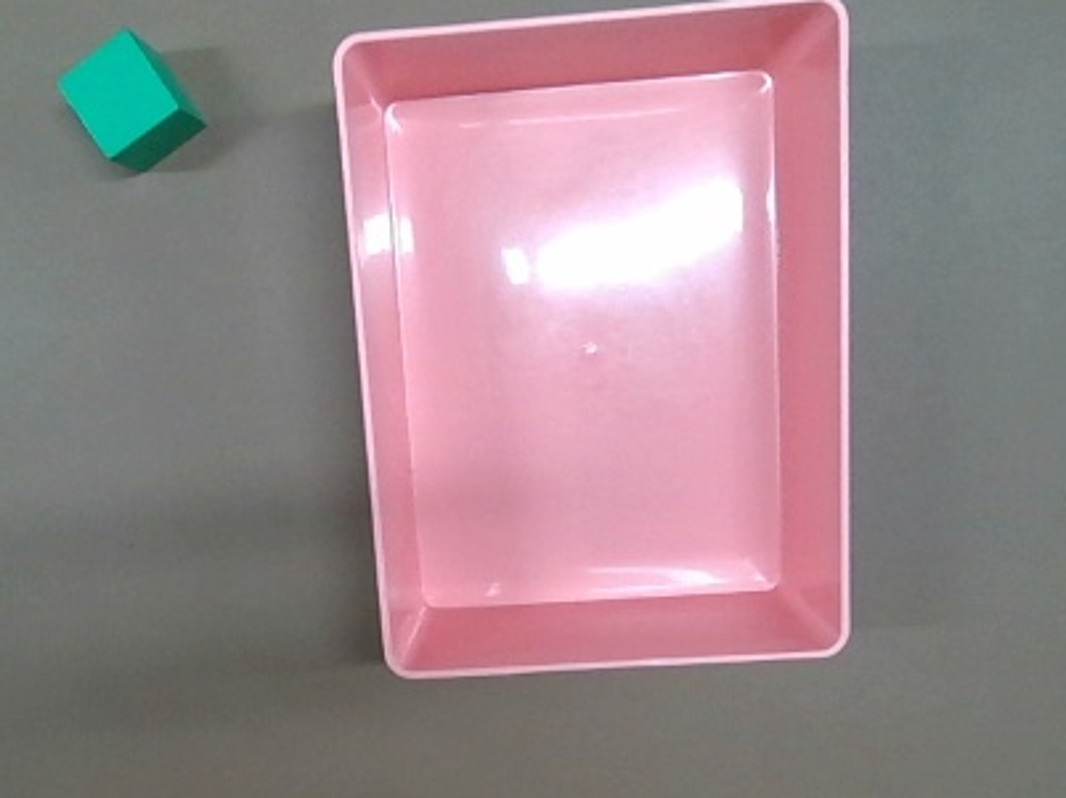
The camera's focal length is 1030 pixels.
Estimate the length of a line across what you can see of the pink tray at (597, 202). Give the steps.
Real span ≈ 32.3 cm
Opposite edges: (588, 18), (624, 663)
Apparent span = √((624 − 588)² + (663 − 18)²) = 646 px
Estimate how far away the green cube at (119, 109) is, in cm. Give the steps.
Real span ≈ 5.2 cm
Opposite edges: (90, 131), (170, 74)
Apparent span = √((170 − 90)² + (131 − 74)²) = 98 px
Depth = focal length × real span ÷ apparent span = 1030 × 5.2 ÷ 98 = 54.7 cm
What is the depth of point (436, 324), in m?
0.60
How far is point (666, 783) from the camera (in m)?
0.66
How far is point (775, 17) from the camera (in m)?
0.49
